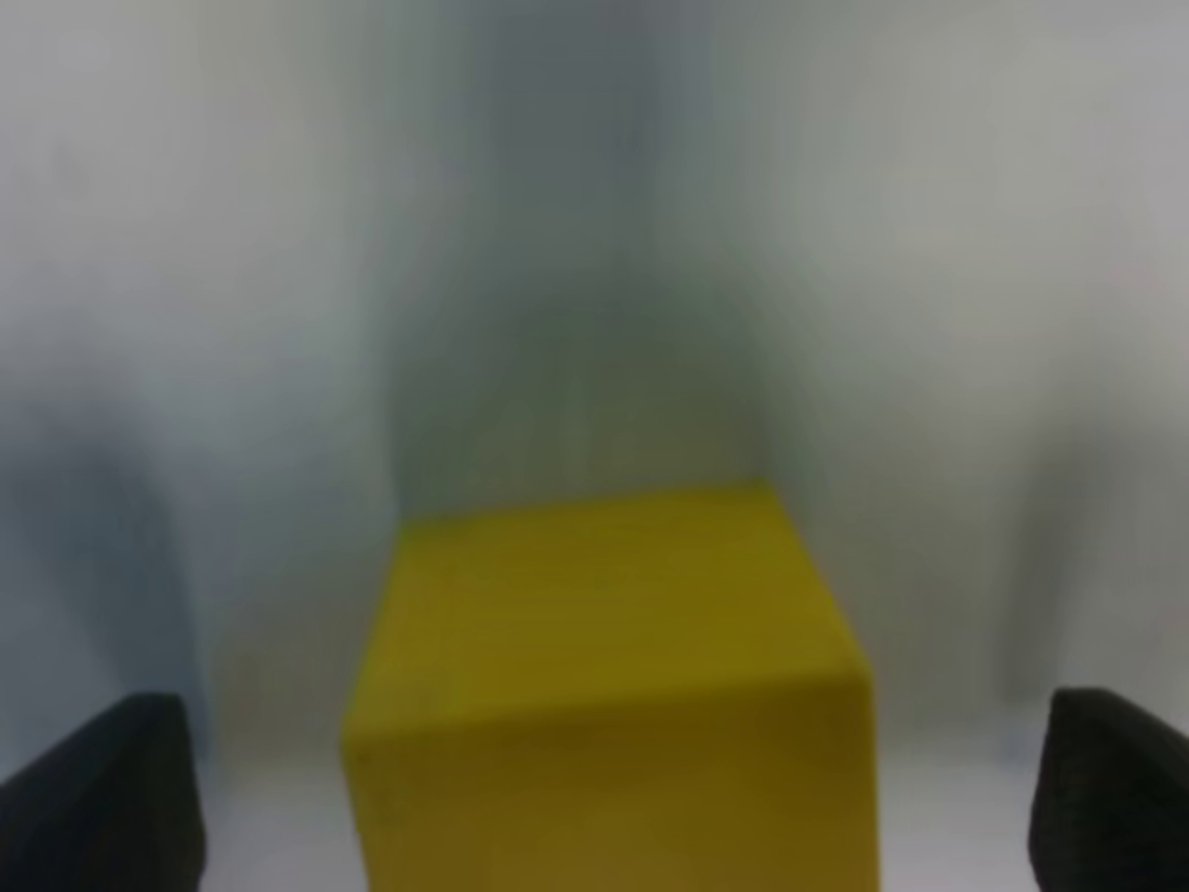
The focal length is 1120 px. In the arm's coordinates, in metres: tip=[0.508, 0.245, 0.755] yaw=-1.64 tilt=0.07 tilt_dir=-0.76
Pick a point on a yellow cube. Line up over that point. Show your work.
Yellow cube: pixel (682, 734)
Where the gripper would land: (635, 727)
Offset right in the picture: about 0.002 m
Offset up in the picture: about 0.017 m
Picture right, in the arm's axes = (cos(yaw), sin(yaw)) = (cos(-1.64), sin(-1.64)) = (-0.069, -0.998)
Picture up, in the arm's axes = (-sin(yaw), cos(yaw)) = (0.998, -0.069)
Move = offset right * picture right + offset up * picture up = 0.002 * (-0.069, -0.998) + 0.017 * (0.998, -0.069) = (0.017, -0.003) m
Goal = tip + move = (0.508, 0.245) + (0.017, -0.003) = (0.525, 0.242) m
Length of the move = sqrt(0.017^2 + (-0.003)^2) = 0.017 m
Lined up already (within 0.02 m)? 0.017 < 0.02, so yes
